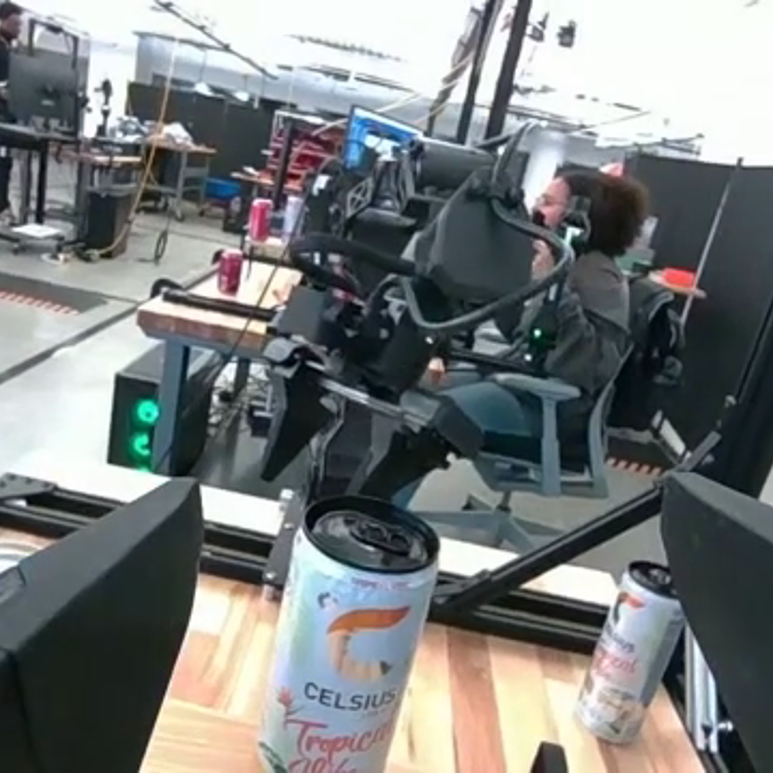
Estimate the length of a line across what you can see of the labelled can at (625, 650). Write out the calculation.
Physical span: about 5.8 cm
Opposite edges: (600, 640), (666, 666)
Span in the image = sqrt((666 - 600)^2 + (666 - 640)^2) = 71 px
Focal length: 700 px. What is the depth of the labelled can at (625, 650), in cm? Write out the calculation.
Depth = focal length * physical span / span in the image = 700 * 5.8 / 71 = 57.2 cm
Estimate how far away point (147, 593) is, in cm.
8.5
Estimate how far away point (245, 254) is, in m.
2.193
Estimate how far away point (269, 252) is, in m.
2.191
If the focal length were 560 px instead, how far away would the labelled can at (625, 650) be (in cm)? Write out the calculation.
Depth = focal length * physical span / span in the image = 560 * 5.8 / 71 = 45.7 cm
